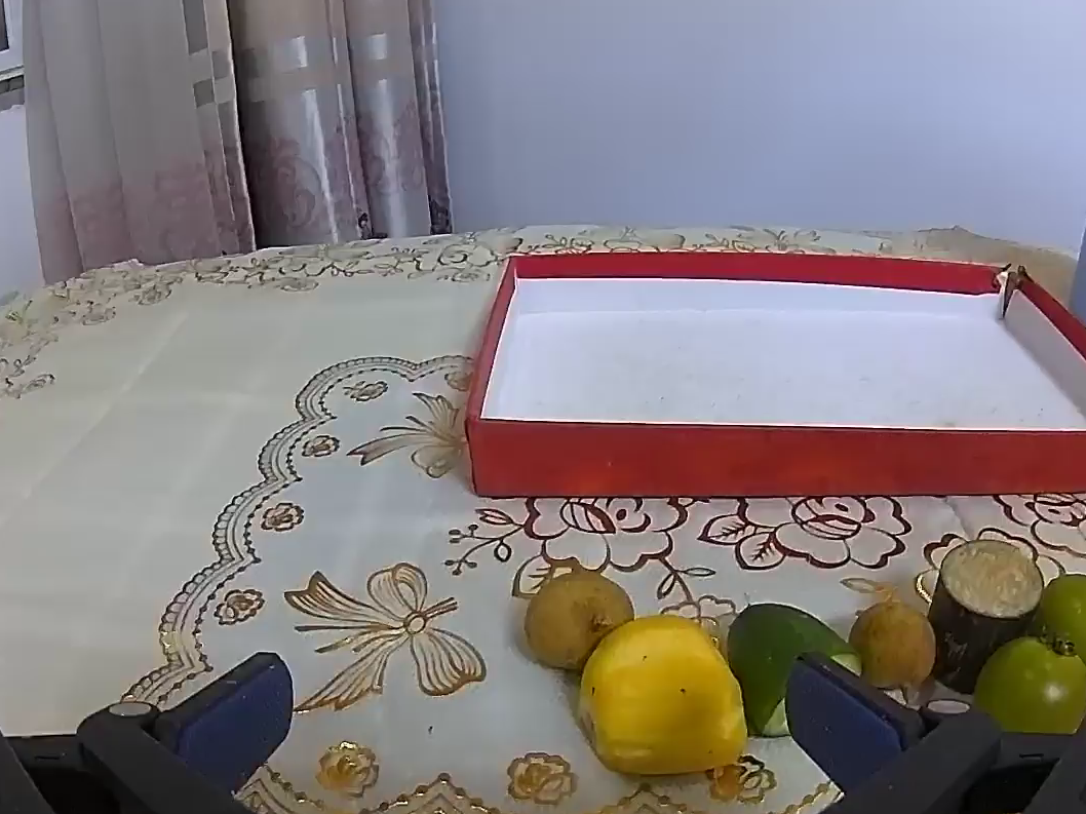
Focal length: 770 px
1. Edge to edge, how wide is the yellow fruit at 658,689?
4.1 centimetres
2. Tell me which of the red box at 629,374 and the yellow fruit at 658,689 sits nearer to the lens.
the yellow fruit
